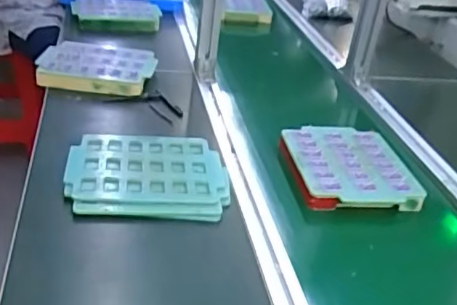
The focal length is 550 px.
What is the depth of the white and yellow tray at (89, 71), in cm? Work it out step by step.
Edge pixels: (35, 61), (153, 74)
Actual size ~ 23.8 cm
Size in pixels = sqrt((153 - 35)**2 + (74 - 61)**2) = 119 px
Distance from the camera = focal length * actual size / size in pixels = 550 * 23.8 / 119 = 110.0 cm
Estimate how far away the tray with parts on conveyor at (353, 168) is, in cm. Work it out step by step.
Edge pixels: (281, 131), (421, 208)
Actual size ~ 26.0 cm
Size in pixels = sqrt((421 - 281)**2 + (208 - 131)**2) = 160 px
Distance from the camera = focal length * actual size / size in pixels = 550 * 26.0 / 160 = 89.4 cm
